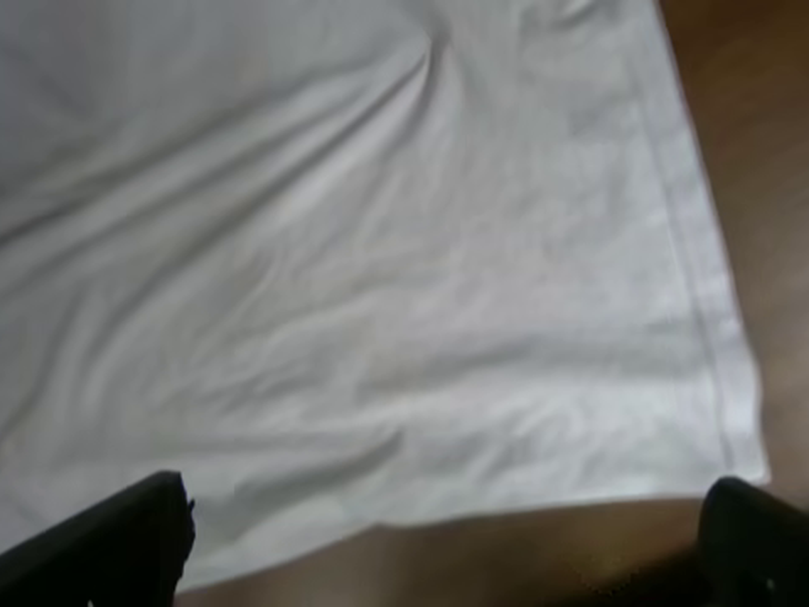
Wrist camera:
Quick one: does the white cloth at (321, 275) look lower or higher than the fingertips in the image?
higher

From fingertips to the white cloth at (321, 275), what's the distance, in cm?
24.4 centimetres

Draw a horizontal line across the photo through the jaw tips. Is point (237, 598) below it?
yes

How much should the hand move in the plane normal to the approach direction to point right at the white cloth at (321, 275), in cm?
left by 7.5 centimetres, down by 4.9 centimetres

